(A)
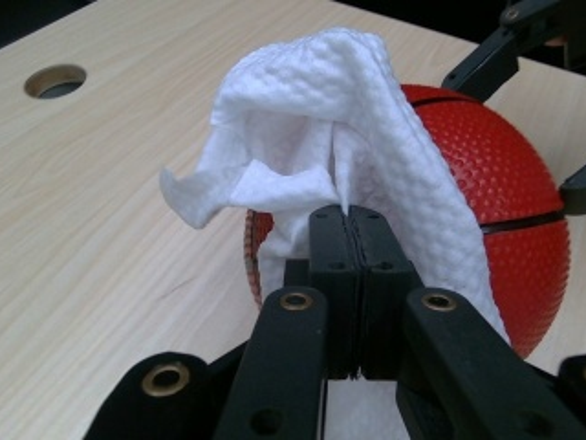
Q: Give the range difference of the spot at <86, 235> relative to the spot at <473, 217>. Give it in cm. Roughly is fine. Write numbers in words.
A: Sixteen centimetres.
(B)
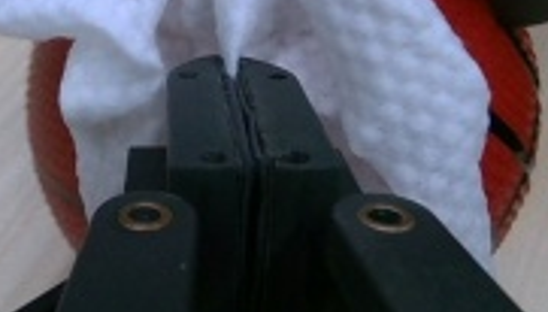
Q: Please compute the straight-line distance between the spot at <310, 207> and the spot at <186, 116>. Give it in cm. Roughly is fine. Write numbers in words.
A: Two centimetres.
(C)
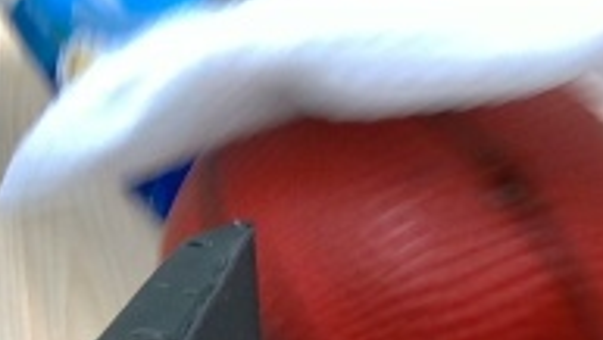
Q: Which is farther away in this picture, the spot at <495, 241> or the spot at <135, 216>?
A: The spot at <135, 216>.
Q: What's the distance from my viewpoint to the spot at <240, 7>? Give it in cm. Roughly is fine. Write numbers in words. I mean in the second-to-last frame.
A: Eleven centimetres.
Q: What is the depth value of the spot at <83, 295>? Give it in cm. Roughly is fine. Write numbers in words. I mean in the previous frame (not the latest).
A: Six centimetres.
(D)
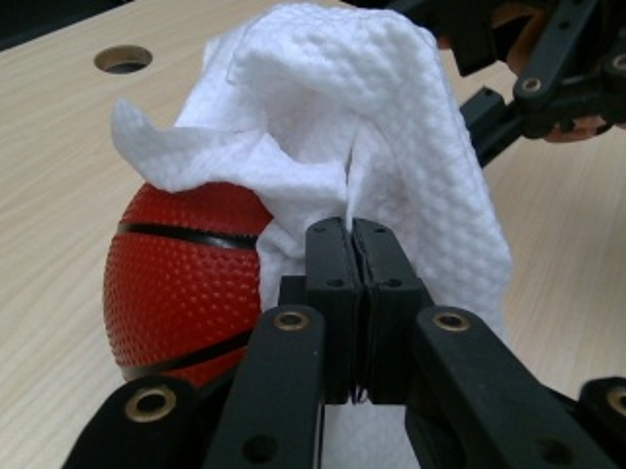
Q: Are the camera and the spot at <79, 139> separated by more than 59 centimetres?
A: No.
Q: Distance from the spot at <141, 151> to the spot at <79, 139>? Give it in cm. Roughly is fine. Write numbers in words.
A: Twenty-four centimetres.
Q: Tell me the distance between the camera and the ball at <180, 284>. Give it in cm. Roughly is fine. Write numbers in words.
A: Ten centimetres.
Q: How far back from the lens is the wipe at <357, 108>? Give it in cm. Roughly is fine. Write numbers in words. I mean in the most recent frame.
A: Ten centimetres.
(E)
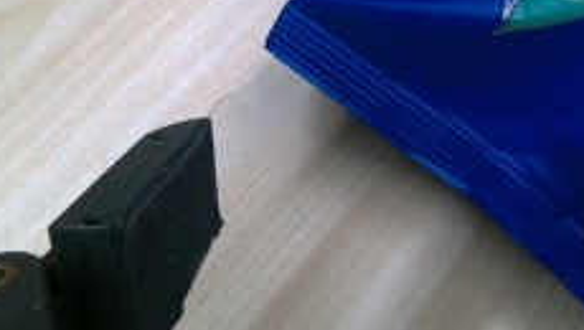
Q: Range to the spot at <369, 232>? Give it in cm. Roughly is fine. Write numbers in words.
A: Fourteen centimetres.
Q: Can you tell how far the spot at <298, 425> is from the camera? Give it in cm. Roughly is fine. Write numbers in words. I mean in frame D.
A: Five centimetres.
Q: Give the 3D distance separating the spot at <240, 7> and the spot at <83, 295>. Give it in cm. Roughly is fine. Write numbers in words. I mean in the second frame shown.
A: Six centimetres.
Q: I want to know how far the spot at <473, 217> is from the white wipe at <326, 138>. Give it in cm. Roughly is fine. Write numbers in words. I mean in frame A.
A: Five centimetres.
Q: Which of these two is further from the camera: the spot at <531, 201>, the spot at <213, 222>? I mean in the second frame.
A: The spot at <531, 201>.
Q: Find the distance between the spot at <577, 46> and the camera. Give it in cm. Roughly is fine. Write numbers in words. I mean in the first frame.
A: Seventeen centimetres.
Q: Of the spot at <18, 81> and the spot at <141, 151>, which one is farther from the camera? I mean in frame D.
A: The spot at <18, 81>.
